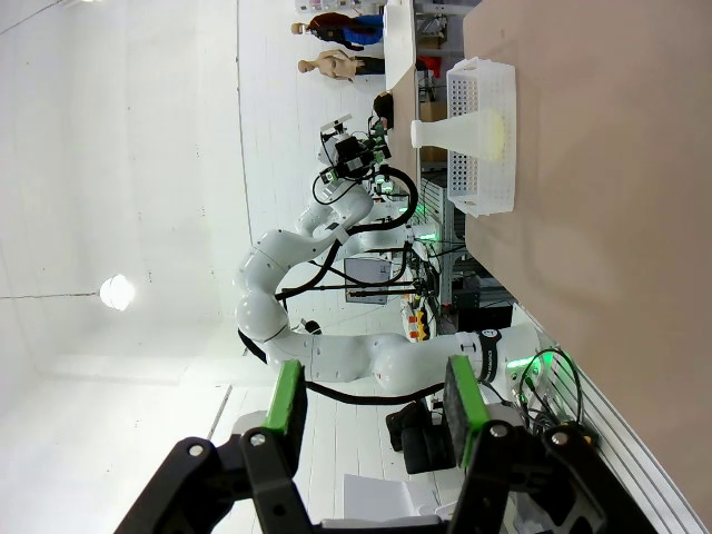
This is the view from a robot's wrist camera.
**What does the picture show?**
A sideways view of a workspace with a white robot arm, a brown tabletop holding a white plastic basket, and a black gripper with green-tipped fingers in the foreground.

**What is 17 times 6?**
102

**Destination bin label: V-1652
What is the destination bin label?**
V-1652

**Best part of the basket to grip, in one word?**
Rim

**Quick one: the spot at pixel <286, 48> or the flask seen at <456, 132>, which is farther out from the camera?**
The spot at pixel <286, 48>

